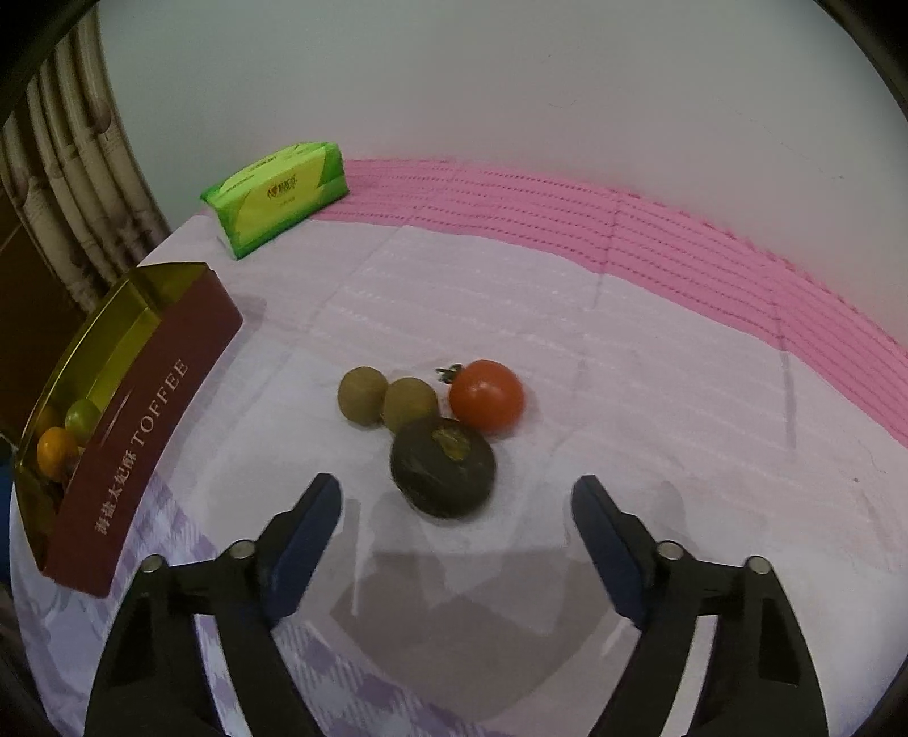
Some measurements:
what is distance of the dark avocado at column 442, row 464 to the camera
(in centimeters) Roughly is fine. 12 cm.
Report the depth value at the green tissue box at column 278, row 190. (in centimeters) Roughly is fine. 25 cm.
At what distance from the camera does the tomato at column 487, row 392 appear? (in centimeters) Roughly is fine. 14 cm.
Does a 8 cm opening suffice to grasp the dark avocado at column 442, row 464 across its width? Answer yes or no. Yes.
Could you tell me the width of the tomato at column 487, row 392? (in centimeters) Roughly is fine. 3 cm.
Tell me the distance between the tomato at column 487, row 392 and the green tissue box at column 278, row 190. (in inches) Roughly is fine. 11 in.
